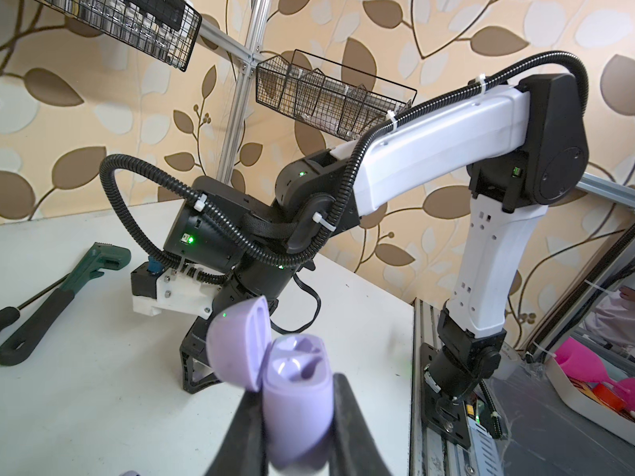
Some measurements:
* **measured depth of the point at column 461, row 162:** 25.2 cm
* **measured depth of the point at column 385, row 447:** 35.5 cm
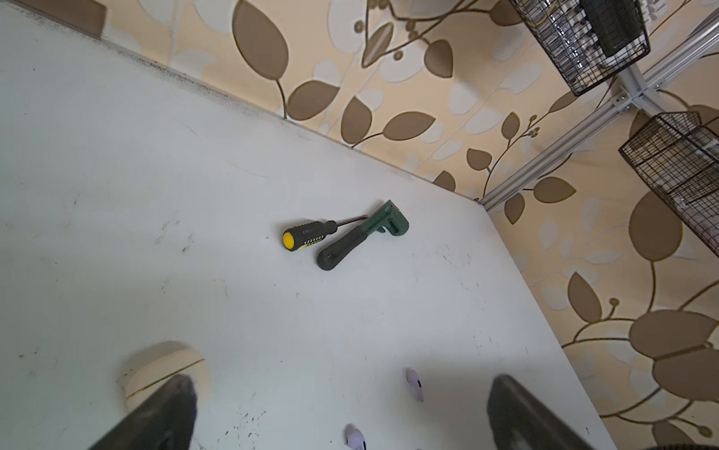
* **measured depth of the point at column 676, row 149:** 64.2 cm
* **measured depth of the point at column 476, row 102:** 65.1 cm
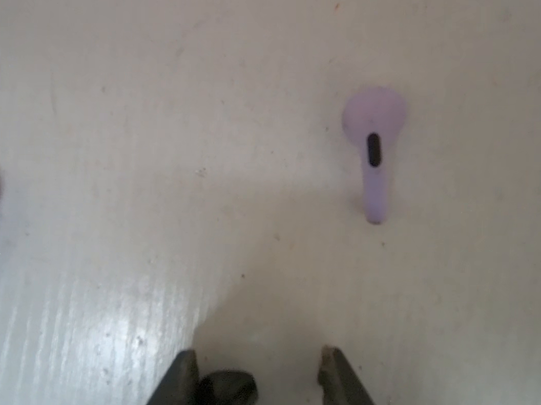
* **measured depth of the point at column 92, row 136:** 9.2 cm
* **measured depth of the point at column 120, row 119:** 9.2 cm
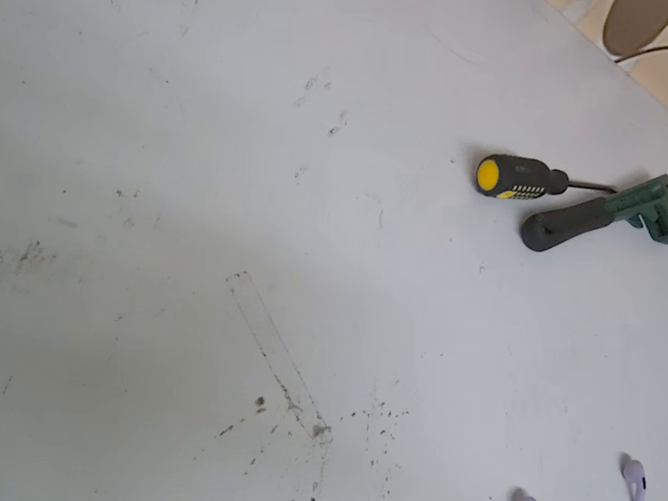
* **measured depth of the point at column 444, row 295:** 32.1 cm
* **measured depth of the point at column 186, row 33:** 30.4 cm
